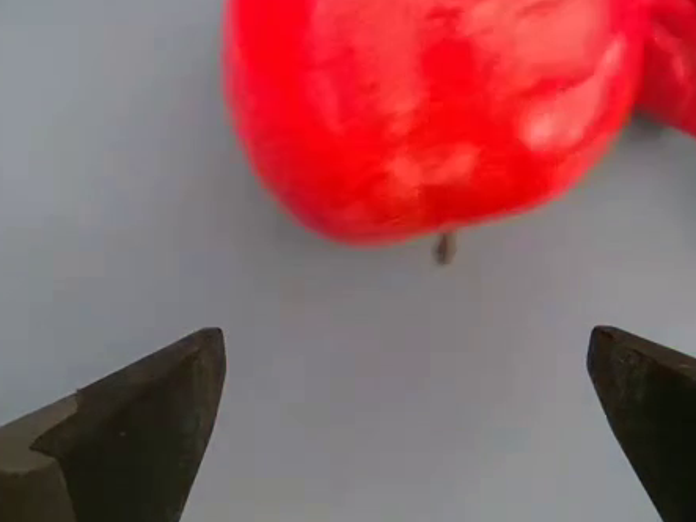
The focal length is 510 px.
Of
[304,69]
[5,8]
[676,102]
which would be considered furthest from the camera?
[676,102]

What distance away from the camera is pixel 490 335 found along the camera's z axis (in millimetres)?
159

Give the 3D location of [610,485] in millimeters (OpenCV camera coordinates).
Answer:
(93, 79, 176)

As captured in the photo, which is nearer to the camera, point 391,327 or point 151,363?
point 151,363

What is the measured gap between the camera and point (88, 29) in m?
0.122

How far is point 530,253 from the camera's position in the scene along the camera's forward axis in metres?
0.161

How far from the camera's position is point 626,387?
0.091 m

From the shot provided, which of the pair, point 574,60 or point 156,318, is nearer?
point 574,60

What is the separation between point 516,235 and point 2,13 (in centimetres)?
14.7

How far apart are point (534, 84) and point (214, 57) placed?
8.3cm

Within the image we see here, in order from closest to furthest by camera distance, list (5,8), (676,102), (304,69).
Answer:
(304,69) → (5,8) → (676,102)

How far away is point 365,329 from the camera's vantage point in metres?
0.147

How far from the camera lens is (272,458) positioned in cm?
14.1

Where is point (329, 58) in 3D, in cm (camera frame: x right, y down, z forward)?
(-0.3, -3.2, 8.1)

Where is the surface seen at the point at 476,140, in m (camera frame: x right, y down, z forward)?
(0.022, -0.021, 0.087)

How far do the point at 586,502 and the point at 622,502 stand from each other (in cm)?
1.6

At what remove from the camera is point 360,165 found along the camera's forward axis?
0.285 ft

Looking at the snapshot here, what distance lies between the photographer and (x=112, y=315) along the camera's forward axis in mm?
127

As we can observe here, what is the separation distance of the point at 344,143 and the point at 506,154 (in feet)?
0.094

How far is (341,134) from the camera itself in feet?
0.277

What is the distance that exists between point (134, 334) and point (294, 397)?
4.5cm

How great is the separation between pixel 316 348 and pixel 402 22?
0.090 meters

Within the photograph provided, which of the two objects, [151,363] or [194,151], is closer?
[151,363]
